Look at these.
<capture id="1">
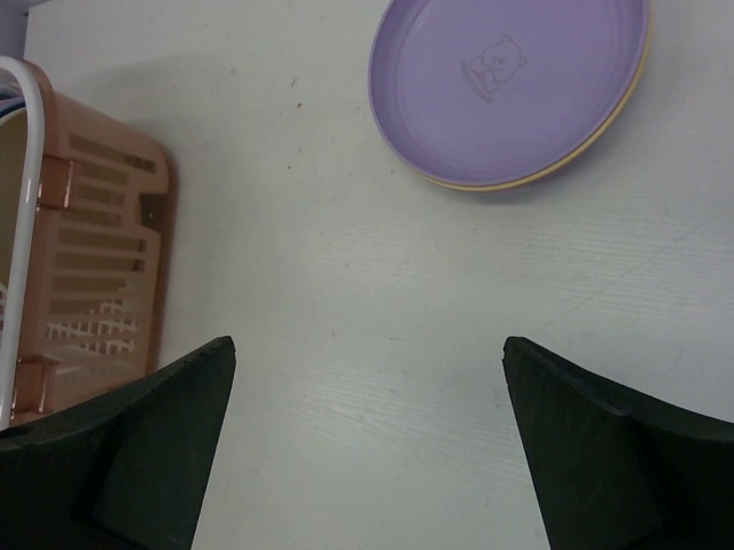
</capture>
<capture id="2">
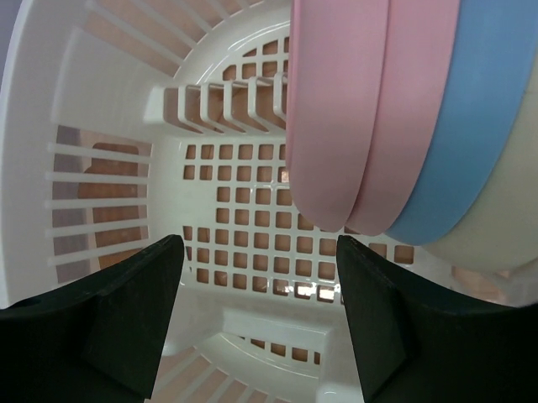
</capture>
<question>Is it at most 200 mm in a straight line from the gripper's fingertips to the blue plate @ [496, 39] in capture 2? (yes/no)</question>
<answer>yes</answer>
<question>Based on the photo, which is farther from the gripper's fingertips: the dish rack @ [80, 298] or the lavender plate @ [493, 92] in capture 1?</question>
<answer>the dish rack</answer>
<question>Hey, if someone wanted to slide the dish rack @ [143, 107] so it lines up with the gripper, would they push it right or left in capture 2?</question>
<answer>right</answer>
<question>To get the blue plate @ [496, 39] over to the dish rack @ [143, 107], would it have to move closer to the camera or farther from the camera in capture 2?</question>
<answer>farther</answer>
